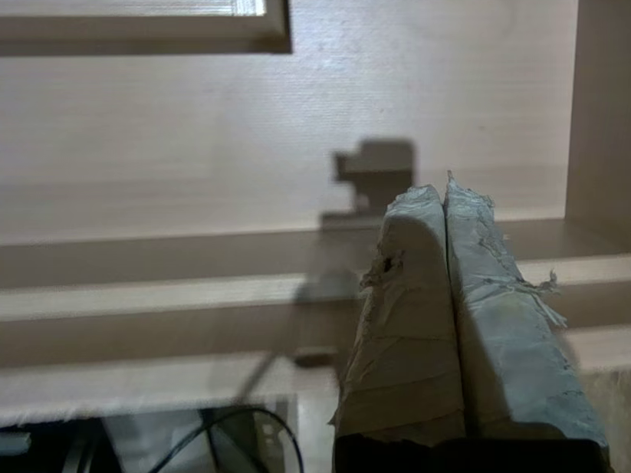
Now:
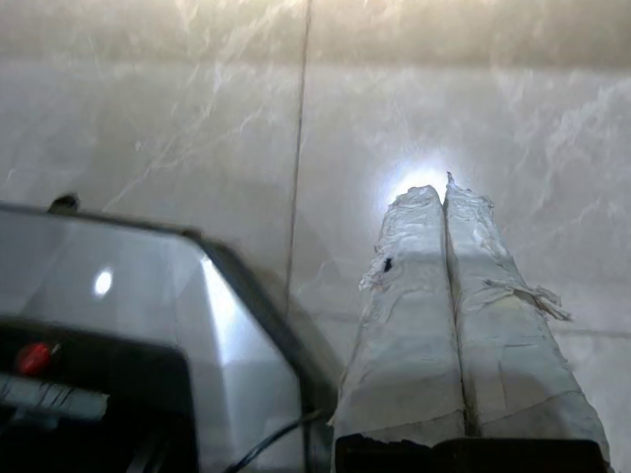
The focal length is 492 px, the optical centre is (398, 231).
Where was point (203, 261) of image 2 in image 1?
hidden
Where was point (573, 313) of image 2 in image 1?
hidden
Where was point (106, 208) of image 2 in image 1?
out of view
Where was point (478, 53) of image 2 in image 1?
hidden
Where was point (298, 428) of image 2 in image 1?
[199, 425]
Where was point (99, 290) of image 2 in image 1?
out of view
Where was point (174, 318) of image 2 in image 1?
hidden
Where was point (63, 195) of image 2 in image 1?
out of view
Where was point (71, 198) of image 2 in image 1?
out of view
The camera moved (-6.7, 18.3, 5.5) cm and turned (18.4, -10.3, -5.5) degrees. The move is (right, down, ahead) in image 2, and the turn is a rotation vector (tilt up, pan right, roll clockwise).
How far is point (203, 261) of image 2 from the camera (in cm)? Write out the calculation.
Match in image 1: hidden, so can't triangulate
Estimated depth: about 40.6 cm
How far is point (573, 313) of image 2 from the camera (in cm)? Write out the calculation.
Match in image 1: hidden, so can't triangulate
Estimated depth: about 59.8 cm
